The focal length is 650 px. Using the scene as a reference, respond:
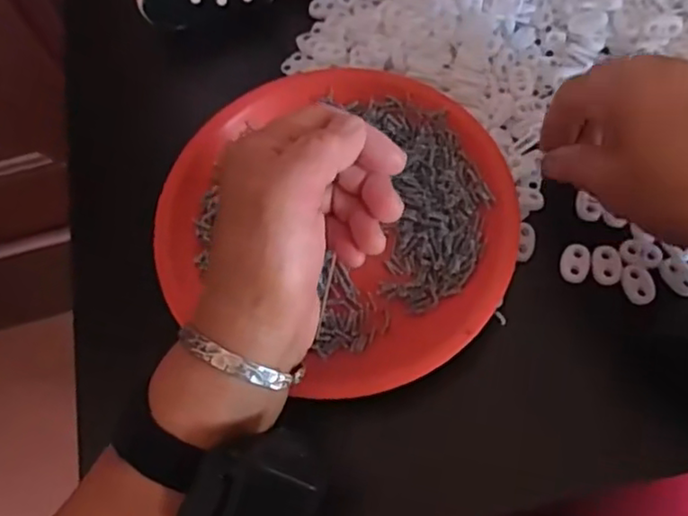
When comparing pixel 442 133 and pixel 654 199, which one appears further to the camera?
pixel 442 133

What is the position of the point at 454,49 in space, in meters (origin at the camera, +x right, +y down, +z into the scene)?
(0.069, -0.130, 0.406)

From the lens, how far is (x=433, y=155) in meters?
0.378

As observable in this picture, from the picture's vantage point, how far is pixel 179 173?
375 millimetres

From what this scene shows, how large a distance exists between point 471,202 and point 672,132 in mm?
115

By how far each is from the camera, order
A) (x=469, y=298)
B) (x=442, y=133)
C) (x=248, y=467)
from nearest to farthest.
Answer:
(x=248, y=467) → (x=469, y=298) → (x=442, y=133)

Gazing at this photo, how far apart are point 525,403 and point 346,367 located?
124mm

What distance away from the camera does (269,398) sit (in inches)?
10.94

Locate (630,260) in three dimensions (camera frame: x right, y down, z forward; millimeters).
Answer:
(157, 1, 357)

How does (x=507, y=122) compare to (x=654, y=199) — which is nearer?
(x=654, y=199)

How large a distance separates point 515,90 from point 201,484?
29.2cm

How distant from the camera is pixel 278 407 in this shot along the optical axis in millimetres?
290

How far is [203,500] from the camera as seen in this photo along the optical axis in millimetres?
245

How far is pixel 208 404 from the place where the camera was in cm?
25.2

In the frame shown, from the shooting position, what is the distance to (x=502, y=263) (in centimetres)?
34.1

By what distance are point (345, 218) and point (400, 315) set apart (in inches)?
2.79

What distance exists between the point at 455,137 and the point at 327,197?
0.335 ft

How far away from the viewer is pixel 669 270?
0.353 metres

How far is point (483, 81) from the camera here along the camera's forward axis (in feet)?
1.308

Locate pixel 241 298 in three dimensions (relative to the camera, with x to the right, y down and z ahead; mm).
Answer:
(-40, 16, 252)

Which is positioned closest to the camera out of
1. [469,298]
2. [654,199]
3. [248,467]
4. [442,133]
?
[248,467]

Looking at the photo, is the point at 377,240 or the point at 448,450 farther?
the point at 448,450

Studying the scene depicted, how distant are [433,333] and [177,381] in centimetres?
13.7
